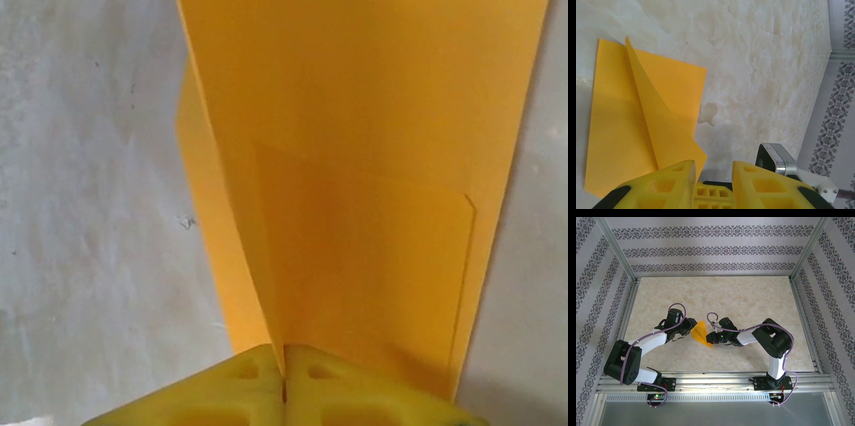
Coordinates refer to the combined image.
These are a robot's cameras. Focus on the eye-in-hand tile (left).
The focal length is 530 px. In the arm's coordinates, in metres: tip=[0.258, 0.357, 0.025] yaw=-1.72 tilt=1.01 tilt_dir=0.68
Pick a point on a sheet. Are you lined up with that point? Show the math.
Sheet: pixel (371, 90)
Spot straight below the gripper: (335, 362)
Error right in the picture ≈ 0.012 m
Error up in the picture ≈ 0.052 m
Picture right, in the arm's axes = (cos(yaw), sin(yaw)) = (cos(-1.72), sin(-1.72)) = (-0.149, -0.989)
Picture up, in the arm's axes = (-sin(yaw), cos(yaw)) = (0.989, -0.149)
Move = error right · picture right + error up · picture up = 0.012 · (-0.149, -0.989) + 0.052 · (0.989, -0.149) = (0.050, -0.020) m
New position = tip + move = (0.258, 0.357) + (0.050, -0.020) = (0.308, 0.337) m
Distance to move = √(0.050² + (-0.020)²) = 0.054 m
Lined up (within 0.02 m)? 0.054 ≥ 0.02, so no
